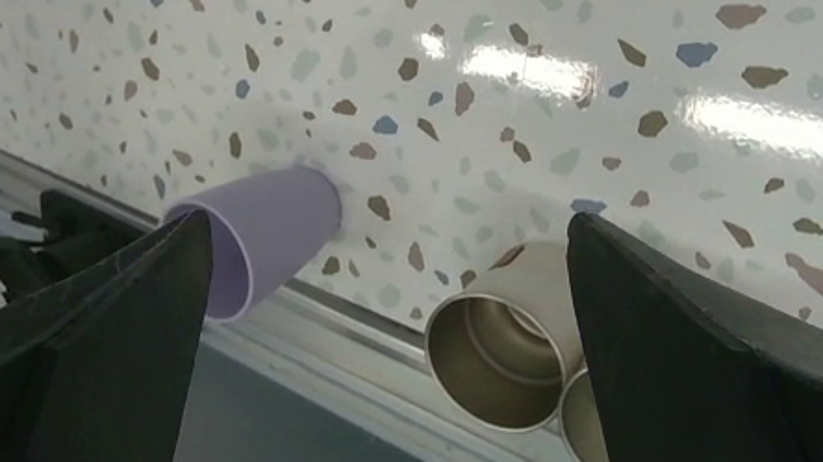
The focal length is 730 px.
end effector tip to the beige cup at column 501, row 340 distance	31 centimetres
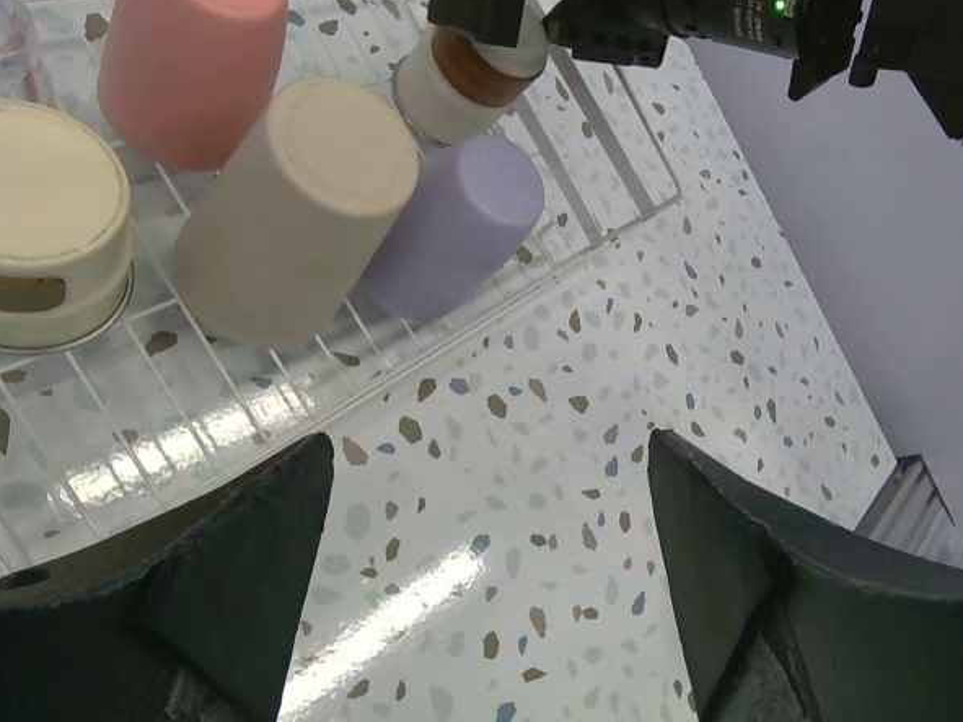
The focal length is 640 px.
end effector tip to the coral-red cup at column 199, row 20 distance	22 centimetres
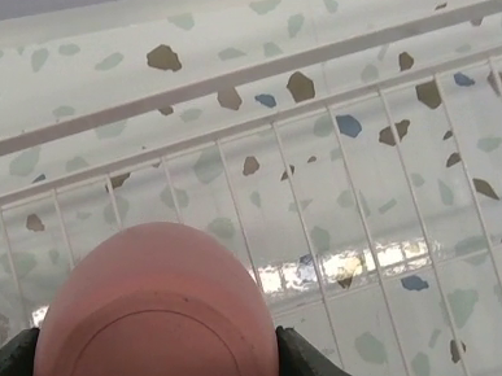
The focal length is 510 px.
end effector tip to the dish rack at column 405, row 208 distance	18 centimetres
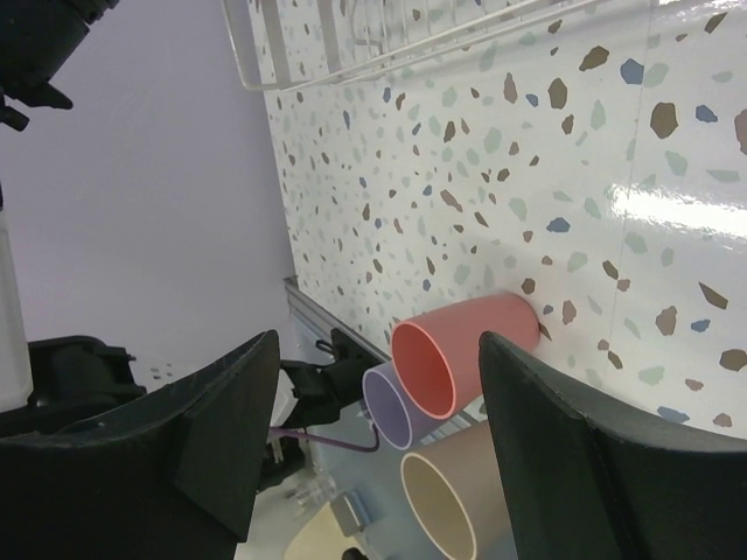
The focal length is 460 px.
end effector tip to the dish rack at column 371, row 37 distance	39 centimetres
